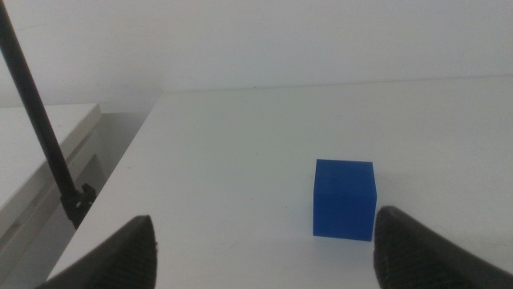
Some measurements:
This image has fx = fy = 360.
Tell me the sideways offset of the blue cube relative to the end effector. Right by 7.0 cm.
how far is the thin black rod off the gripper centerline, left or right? Left by 25.1 cm.
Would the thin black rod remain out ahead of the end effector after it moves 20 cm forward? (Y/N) Y.
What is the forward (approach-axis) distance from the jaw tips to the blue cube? Roughly 16.5 cm.
